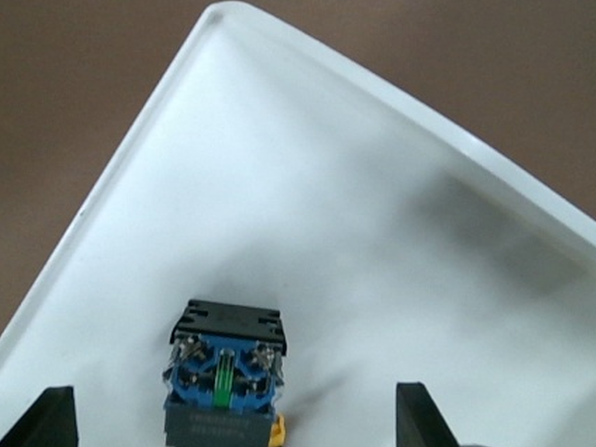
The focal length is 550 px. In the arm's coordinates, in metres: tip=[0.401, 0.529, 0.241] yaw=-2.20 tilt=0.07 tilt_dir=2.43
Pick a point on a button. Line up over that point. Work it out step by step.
Button: at (229, 425)
Going straight down, the gripper lands at: (236, 392)
Gap right in the picture ≈ -0.001 m
Gap up in the picture ≈ -0.008 m
Picture right, in the arm's axes = (cos(yaw), sin(yaw)) = (cos(-2.20), sin(-2.20)) = (-0.589, -0.808)
Picture up, in the arm's axes = (-sin(yaw), cos(yaw)) = (0.808, -0.589)
Move = gap right × picture right + gap up × picture up = -0.001 × (-0.589, -0.808) + (-0.008) × (0.808, -0.589) = (-0.006, 0.006) m
Target = tip + move = (0.401, 0.529) + (-0.006, 0.006) = (0.395, 0.535) m
Distance to move = √((-0.006)² + 0.006²) = 0.008 m
Lined up already (within 0.02 m)? 0.008 < 0.02, so yes
